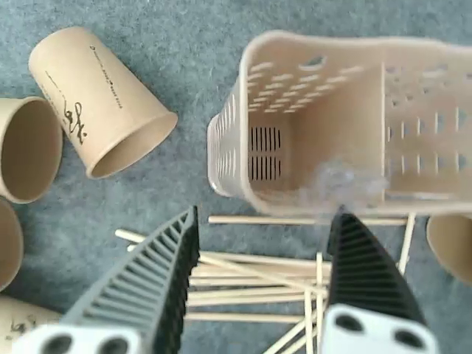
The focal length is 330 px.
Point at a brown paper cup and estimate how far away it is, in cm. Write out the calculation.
Pixel: (113, 121)
Opposite edges: (58, 117), (134, 76)
Span in the image = sqrt((134 - 58)^2 + (117 - 76)^2) = 86 px
Real span ≈ 5.5 cm
Depth = focal length * real span / span in the image = 330 * 5.5 / 86 = 21.1 cm
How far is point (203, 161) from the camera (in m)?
0.267
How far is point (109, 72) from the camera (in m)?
0.216
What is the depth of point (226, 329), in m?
0.285
